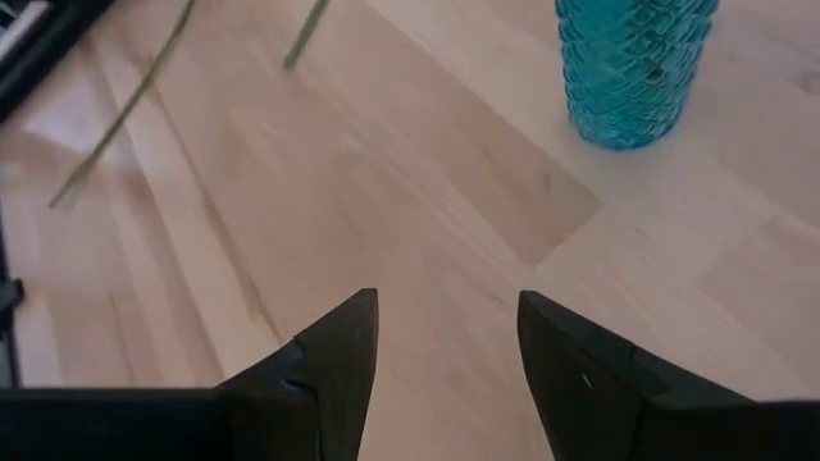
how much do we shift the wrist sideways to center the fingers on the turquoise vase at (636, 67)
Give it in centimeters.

7.4 cm right

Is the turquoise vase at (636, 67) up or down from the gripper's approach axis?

up

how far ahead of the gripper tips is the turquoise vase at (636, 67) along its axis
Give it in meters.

0.072 m

